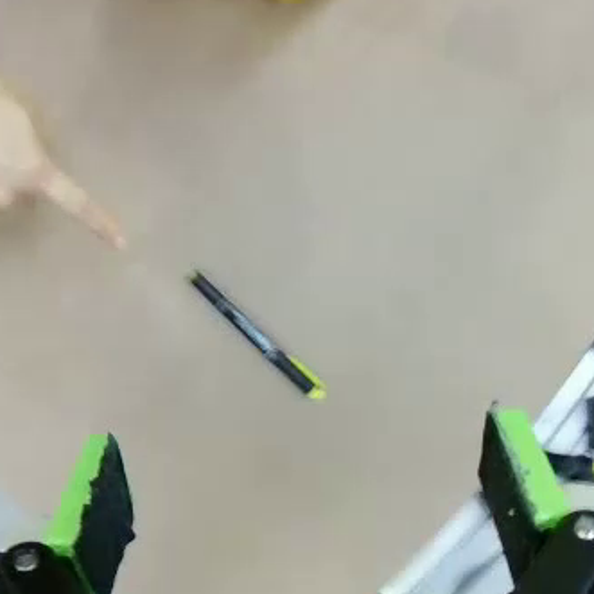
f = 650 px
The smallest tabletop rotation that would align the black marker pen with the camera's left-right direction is 44 deg.
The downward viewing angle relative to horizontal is 85 deg.
